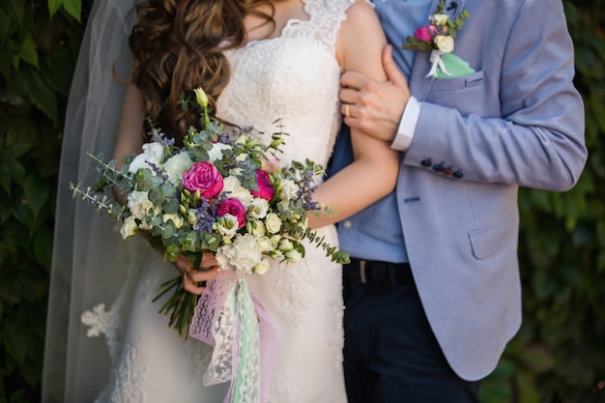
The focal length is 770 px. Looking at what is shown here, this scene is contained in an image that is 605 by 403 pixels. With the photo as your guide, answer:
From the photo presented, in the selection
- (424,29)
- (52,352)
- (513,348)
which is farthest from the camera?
(513,348)

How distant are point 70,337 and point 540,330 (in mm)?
2399

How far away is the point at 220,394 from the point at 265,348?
0.23 m

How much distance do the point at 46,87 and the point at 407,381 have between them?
1.65m

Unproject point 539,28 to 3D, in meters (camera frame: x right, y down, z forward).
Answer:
(0.71, -0.51, 2.29)

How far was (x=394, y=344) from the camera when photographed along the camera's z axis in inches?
97.6

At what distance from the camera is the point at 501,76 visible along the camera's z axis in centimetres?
237

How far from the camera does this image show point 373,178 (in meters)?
2.41

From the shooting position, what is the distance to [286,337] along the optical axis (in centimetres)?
241

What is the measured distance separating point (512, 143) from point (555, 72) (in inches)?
9.6

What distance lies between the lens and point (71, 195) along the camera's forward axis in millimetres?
2781

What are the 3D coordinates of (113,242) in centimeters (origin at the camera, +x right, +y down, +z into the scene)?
(-69, 15, 279)

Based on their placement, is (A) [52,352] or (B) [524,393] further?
(B) [524,393]

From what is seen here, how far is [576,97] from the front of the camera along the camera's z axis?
7.74 ft

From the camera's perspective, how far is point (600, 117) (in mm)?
3750

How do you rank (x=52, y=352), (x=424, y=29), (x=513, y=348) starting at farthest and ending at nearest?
(x=513, y=348), (x=52, y=352), (x=424, y=29)

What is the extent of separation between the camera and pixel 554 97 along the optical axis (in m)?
2.31

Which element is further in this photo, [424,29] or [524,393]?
[524,393]

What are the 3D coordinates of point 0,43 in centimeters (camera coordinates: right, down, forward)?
(-105, -55, 267)

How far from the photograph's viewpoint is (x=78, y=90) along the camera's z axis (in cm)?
271

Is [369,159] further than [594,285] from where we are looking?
No

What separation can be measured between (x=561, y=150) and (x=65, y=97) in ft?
5.90

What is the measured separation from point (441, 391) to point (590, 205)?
1.85 m
